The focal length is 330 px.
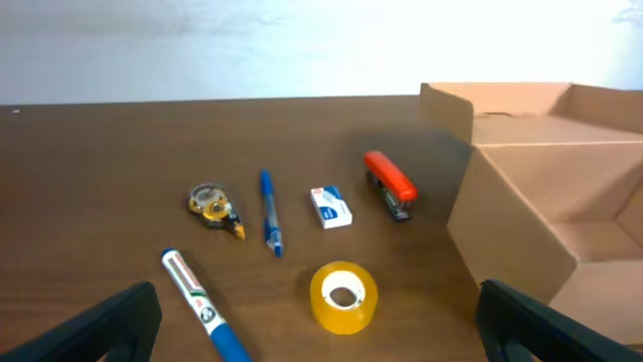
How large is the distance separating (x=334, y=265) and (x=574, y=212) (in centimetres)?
27.5

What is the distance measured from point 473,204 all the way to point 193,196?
0.940ft

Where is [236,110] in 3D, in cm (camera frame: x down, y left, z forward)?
(-12.5, 14.8, 56.5)

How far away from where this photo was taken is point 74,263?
30.3 centimetres

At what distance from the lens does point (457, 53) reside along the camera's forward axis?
0.593 m

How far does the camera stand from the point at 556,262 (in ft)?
0.650

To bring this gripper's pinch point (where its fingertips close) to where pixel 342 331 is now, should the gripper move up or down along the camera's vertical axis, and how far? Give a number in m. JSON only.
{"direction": "down", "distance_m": 0.082}

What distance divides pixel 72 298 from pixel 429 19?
61.1cm

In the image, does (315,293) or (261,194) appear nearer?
(315,293)

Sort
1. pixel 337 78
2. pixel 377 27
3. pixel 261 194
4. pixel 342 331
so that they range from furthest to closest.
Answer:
1. pixel 337 78
2. pixel 377 27
3. pixel 261 194
4. pixel 342 331

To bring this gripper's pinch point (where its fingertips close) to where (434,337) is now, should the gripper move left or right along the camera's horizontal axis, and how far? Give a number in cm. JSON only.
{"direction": "right", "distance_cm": 8.8}

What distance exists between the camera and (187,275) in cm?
27.7

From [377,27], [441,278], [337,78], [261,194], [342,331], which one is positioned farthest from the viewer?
[337,78]

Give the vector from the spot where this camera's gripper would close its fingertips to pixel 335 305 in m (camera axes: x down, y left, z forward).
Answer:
(0.063, -0.011, 0.161)

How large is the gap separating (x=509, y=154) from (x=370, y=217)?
0.149 meters

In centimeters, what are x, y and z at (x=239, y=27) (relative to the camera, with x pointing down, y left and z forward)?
(-25.3, 13.5, 53.1)

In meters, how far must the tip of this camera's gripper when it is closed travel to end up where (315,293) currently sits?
0.175

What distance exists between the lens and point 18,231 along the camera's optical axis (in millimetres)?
334

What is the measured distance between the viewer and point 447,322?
0.865 ft

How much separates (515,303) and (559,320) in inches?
0.41

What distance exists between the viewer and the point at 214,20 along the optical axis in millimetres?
522

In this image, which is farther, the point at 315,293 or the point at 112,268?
the point at 112,268

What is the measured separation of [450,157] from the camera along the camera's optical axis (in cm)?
45.9

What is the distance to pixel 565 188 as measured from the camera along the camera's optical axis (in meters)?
0.328

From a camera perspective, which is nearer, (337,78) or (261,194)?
(261,194)

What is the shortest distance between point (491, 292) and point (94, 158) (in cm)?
50.6

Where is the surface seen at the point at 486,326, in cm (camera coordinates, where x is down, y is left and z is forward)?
(4.1, -4.6, 9.1)
